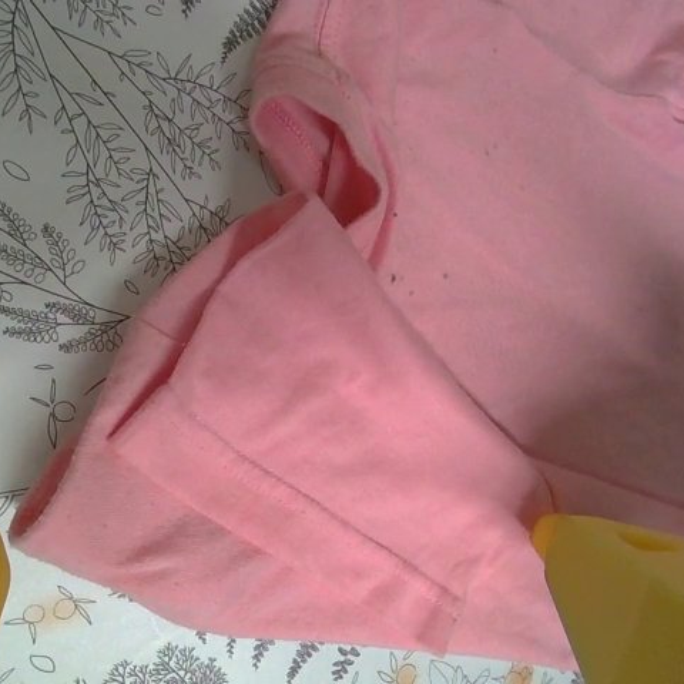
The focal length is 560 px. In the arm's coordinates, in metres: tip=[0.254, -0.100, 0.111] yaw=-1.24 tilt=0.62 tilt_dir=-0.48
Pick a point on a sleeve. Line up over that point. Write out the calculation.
Sleeve: at (304, 429)
Spot straight below the gripper: (153, 451)
Error right in the image ≈ 0.057 m
Error up in the image ≈ -0.001 m
Image right, in the arm's axes = (cos(yaw), sin(yaw)) = (cos(-1.24), sin(-1.24)) = (0.325, -0.946)
Image up, in the arm's axes = (-sin(yaw), cos(yaw)) = (0.946, 0.325)
Move = error right * image right + error up * image up = 0.057 * (0.325, -0.946) + (-0.001) * (0.946, 0.325) = (0.018, -0.054) m
New position = tip + move = (0.254, -0.100) + (0.018, -0.054) = (0.272, -0.154) m
Distance to move = sqrt(0.018^2 + (-0.054)^2) = 0.057 m
Lined up before the move (within 0.02 m)? 0.057 >= 0.02, so no
